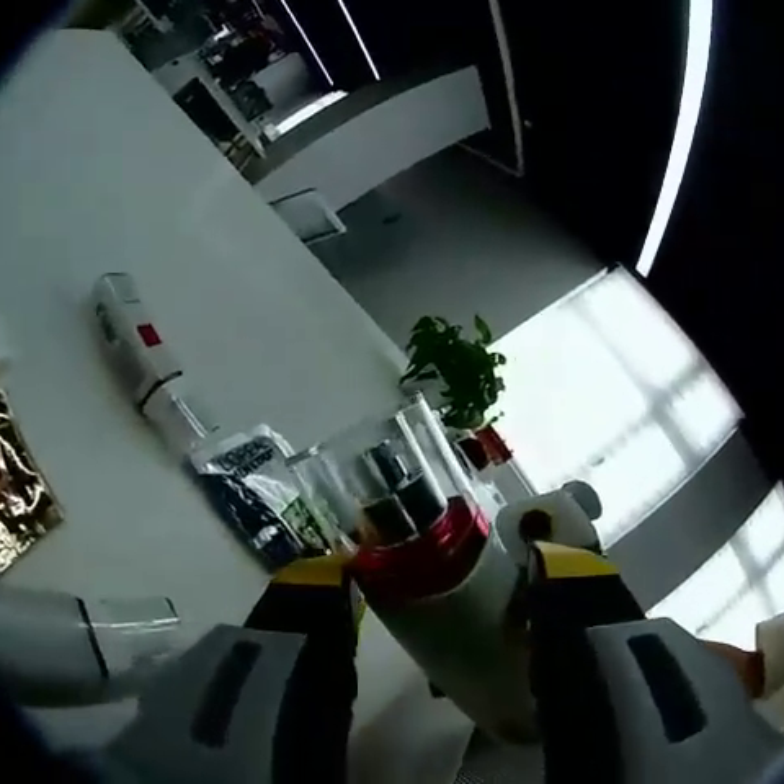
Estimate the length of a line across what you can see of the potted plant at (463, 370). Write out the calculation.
Actual size ≈ 28.9 cm
Edge pixels: (411, 360), (499, 378)
Size in the image = √((499 - 411)² + (378 - 360)²) = 90 px
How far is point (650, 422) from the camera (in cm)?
227.7
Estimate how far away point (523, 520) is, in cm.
22.1
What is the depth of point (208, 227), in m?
0.35
